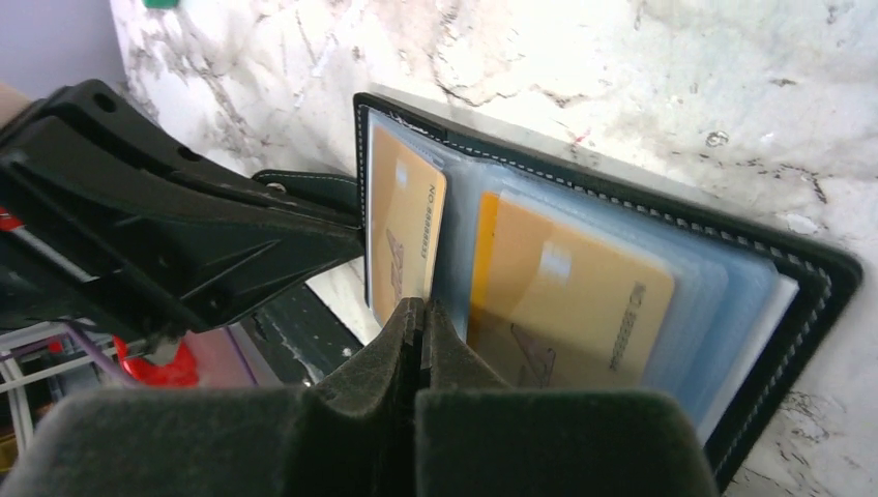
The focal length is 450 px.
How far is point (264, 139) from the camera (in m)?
0.27
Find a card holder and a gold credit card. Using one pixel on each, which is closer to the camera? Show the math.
Card holder: pixel (751, 253), depth ~ 9.1 cm
Gold credit card: pixel (572, 297), depth ~ 11.9 cm
Comparison: 9.1 < 11.9
Answer: card holder
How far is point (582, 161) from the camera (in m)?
0.12
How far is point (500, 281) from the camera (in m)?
0.14
